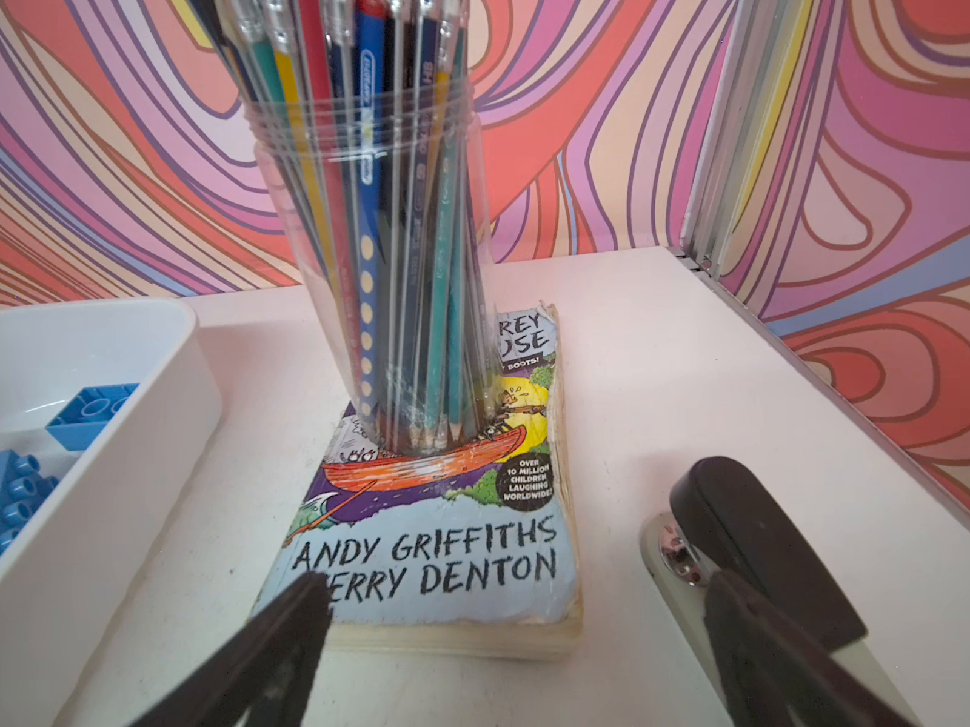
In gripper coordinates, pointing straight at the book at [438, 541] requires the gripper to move down.
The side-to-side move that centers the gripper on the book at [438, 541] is 29 mm left.
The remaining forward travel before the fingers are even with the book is 62 mm.
